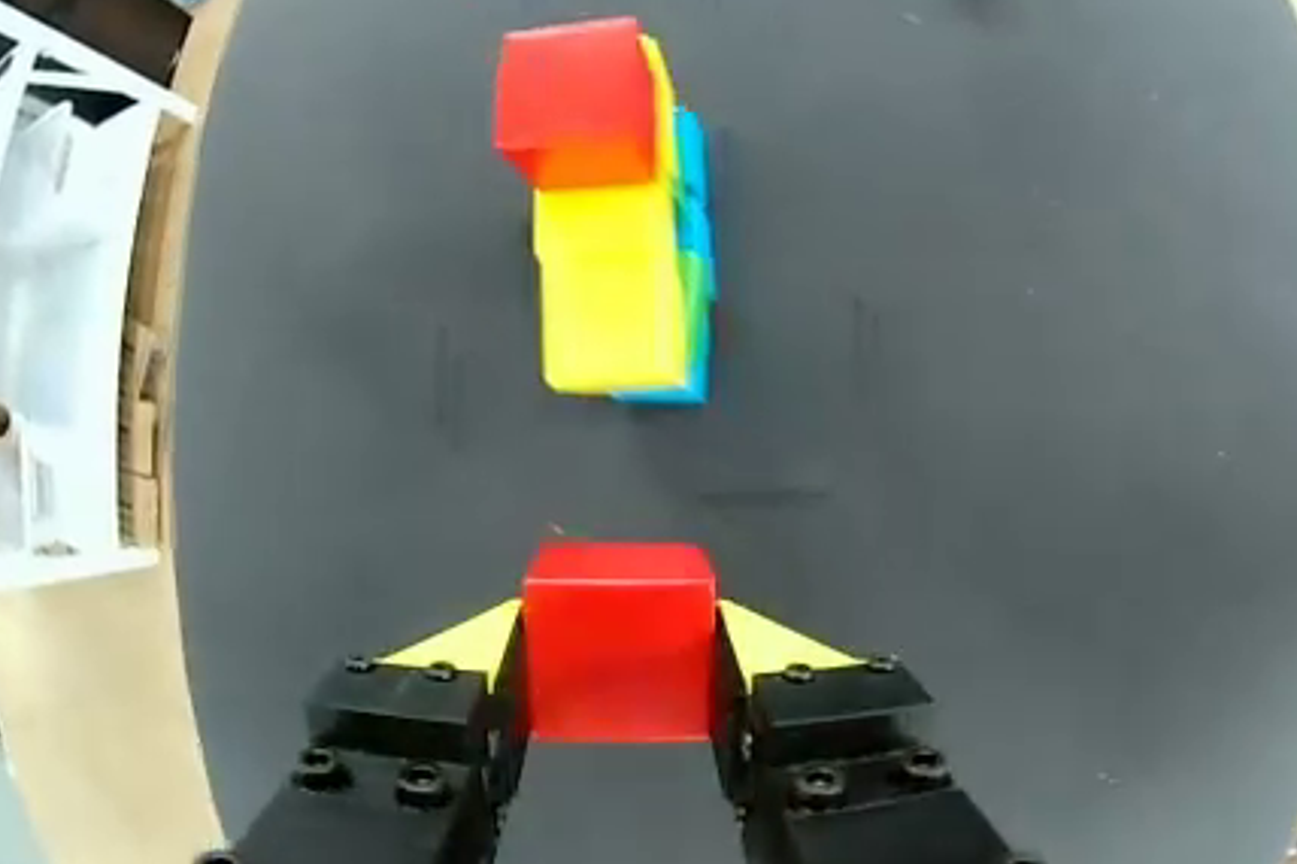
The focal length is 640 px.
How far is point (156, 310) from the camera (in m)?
1.247
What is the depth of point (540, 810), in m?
0.230
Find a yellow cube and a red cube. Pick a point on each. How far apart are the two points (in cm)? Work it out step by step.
Yellow cube: pixel (610, 307), depth ≈ 15.0 cm
Red cube: pixel (571, 83), depth ≈ 12.5 cm
Gap across the image ≈ 4.7 cm
Depth gap = 15.0 − 12.5 = 2.5 cm
Straight-line distance = √(gap across the image² + depth gap²) = √(4.7² + 2.5²) = 5.3 cm
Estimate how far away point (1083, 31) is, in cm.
20.5
